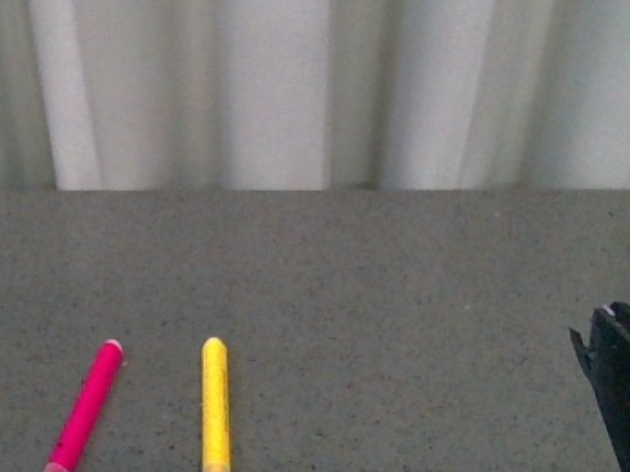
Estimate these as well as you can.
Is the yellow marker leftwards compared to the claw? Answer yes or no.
Yes.
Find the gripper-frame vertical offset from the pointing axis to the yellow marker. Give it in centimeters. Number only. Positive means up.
-26.2
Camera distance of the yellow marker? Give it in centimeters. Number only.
39.6
